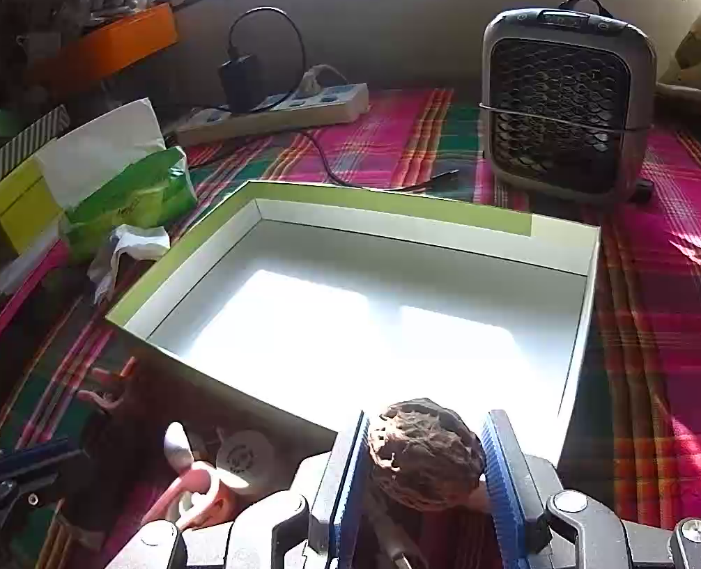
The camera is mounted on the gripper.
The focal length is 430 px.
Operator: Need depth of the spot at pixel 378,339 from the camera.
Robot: about 21.6 cm
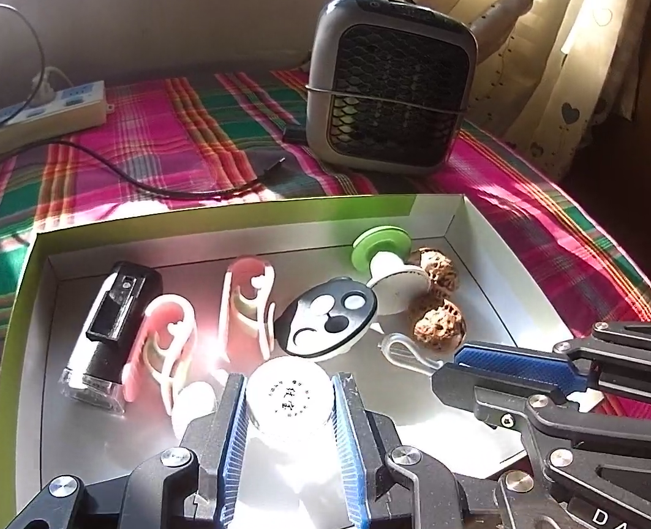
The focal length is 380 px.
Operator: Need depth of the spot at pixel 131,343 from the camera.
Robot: about 13.2 cm
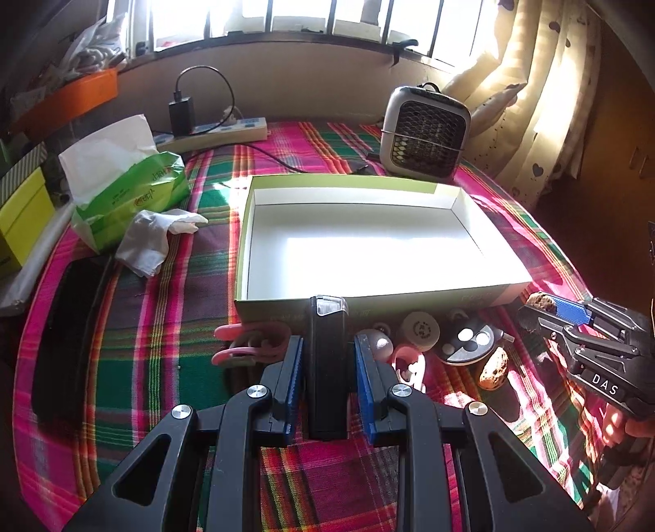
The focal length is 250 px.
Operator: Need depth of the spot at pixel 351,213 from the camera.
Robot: about 25.0 cm
